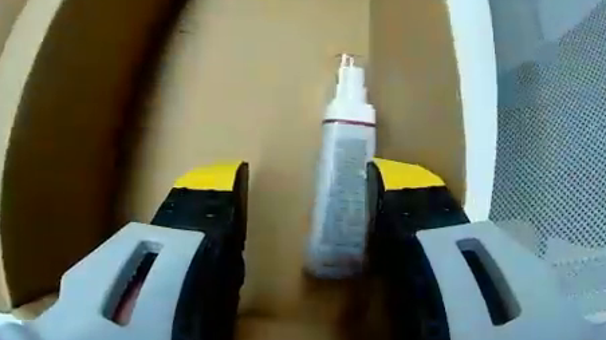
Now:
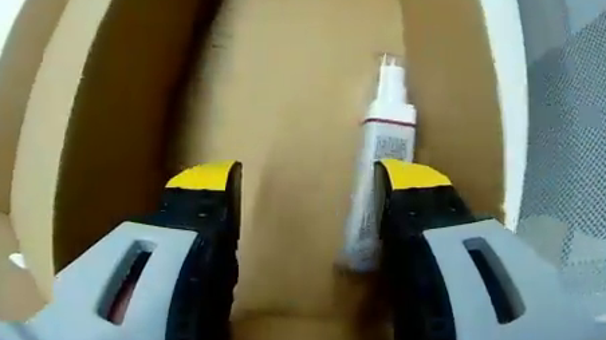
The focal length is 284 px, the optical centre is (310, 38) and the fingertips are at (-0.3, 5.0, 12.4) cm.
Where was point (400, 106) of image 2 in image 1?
[359, 106]
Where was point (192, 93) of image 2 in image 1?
[156, 77]
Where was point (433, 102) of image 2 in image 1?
[393, 103]
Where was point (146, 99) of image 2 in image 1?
[111, 79]
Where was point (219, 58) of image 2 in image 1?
[185, 44]
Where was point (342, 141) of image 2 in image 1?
[303, 139]
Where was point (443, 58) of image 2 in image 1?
[404, 57]
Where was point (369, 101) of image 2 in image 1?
[329, 99]
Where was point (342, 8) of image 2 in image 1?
[312, 6]
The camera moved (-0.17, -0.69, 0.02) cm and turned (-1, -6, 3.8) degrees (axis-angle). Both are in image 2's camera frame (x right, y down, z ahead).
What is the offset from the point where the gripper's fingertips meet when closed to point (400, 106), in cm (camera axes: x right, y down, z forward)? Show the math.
In image 1: (359, 106)
Lens distortion: too large to triangulate
Depth ≈ 14.8 cm
Right of the camera ≈ 4.9 cm
Down from the camera ≈ 3.7 cm
From the fingertips = (right, down, depth) - fingertips = (4.9, 3.7, 14.8) - (-0.3, 5.0, 12.4) = (5.2, -1.3, 2.4) cm
Between the fingers? no
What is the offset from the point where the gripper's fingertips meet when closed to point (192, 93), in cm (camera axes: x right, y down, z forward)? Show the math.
In image 1: (156, 77)
Lens distortion: too large to triangulate
Depth ≈ 17.0 cm
Right of the camera ≈ -7.6 cm
Down from the camera ≈ 3.5 cm
From the fingertips = (right, down, depth) - fingertips = (-7.6, 3.5, 17.0) - (-0.3, 5.0, 12.4) = (-7.3, -1.5, 4.6) cm
Between the fingers? no
